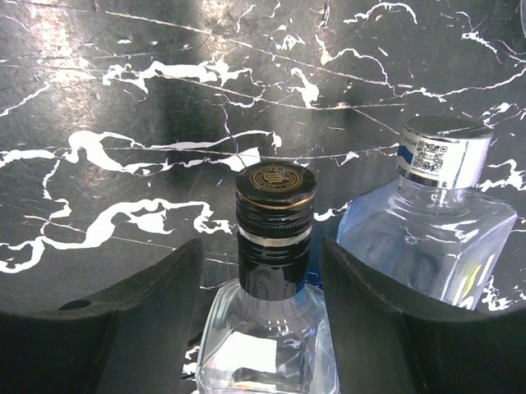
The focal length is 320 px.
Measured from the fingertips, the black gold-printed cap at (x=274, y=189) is 1.9 inches away.
